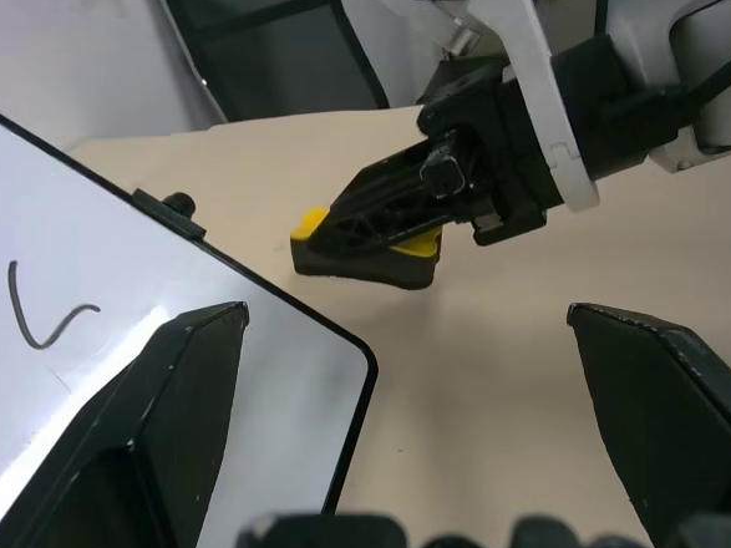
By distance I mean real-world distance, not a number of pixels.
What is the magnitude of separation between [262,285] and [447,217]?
3.38 inches

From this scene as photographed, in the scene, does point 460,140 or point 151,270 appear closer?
point 460,140

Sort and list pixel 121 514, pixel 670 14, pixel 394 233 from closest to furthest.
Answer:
pixel 121 514, pixel 670 14, pixel 394 233

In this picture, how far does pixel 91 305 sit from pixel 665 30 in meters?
0.201

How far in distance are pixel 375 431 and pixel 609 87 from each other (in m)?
0.150

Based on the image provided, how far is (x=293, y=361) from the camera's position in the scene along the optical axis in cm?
20.1

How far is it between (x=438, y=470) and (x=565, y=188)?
11.3 centimetres

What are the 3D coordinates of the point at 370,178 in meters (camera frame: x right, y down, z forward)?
(0.002, -0.036, 0.186)

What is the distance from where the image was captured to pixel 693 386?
66 mm

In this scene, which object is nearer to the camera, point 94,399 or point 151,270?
point 94,399

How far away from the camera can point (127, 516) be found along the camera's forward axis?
0.200 ft

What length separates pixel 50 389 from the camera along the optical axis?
15.3 cm

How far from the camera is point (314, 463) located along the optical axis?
18.3cm

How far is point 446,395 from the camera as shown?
0.213 m

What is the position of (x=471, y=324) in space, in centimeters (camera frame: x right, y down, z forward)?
(5.2, 2.5, 24.3)

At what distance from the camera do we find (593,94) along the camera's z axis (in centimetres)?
14.4

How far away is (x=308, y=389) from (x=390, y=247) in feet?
0.216

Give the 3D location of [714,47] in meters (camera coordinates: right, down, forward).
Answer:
(0.095, -0.062, 0.132)

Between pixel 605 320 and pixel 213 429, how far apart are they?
72 mm

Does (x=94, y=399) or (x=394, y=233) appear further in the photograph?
(x=394, y=233)

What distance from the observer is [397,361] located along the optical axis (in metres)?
0.231

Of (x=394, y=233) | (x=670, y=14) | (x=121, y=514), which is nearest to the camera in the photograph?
(x=121, y=514)

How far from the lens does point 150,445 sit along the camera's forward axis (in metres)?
0.060
